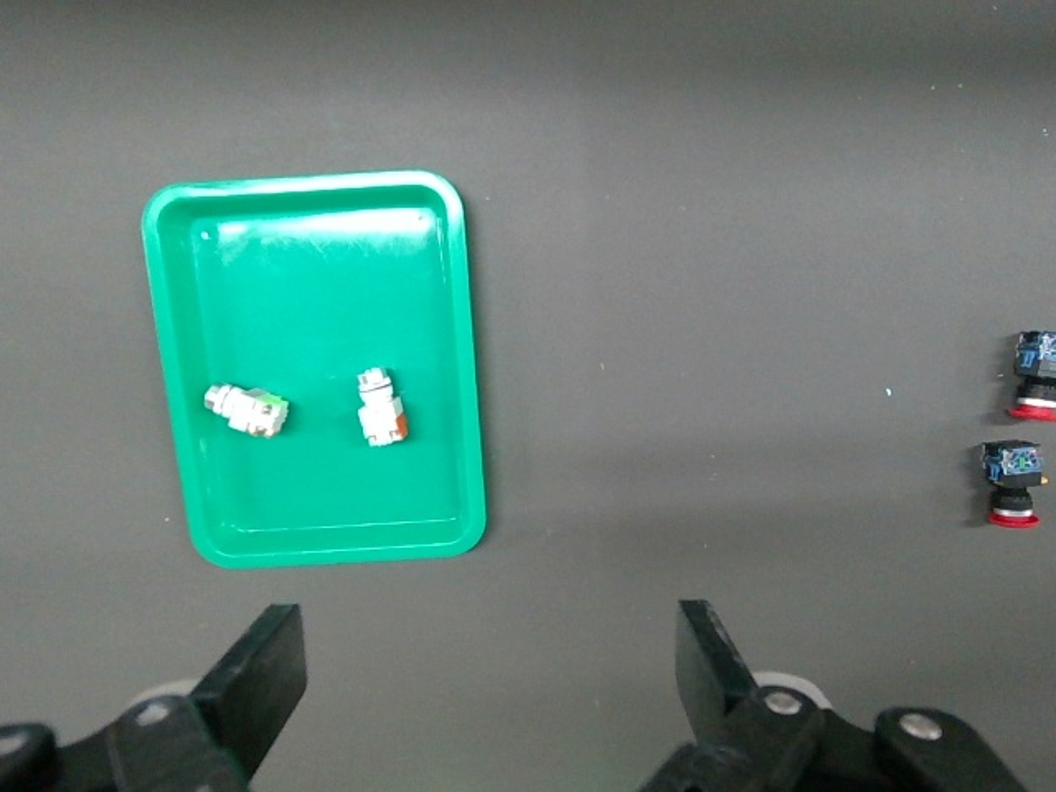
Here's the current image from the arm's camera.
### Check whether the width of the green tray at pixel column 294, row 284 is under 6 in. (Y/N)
N.

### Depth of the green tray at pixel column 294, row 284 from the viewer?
About 55.8 cm.

